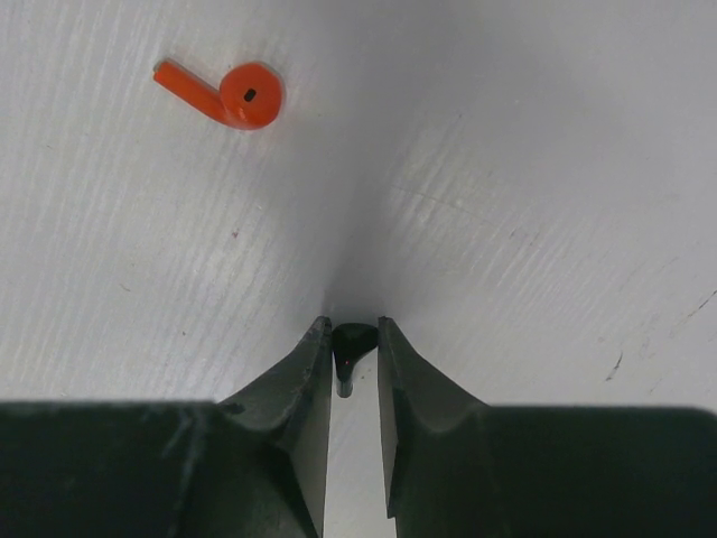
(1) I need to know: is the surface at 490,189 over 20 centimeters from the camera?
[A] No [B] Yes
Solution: [A] No
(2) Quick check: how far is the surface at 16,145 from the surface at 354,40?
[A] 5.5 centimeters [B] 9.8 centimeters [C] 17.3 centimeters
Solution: [B] 9.8 centimeters
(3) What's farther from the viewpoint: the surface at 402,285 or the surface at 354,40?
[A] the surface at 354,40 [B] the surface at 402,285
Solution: [B] the surface at 402,285
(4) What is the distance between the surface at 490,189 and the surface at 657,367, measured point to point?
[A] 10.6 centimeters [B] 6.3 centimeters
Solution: [A] 10.6 centimeters
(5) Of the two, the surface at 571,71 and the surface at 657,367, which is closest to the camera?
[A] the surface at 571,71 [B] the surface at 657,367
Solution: [A] the surface at 571,71
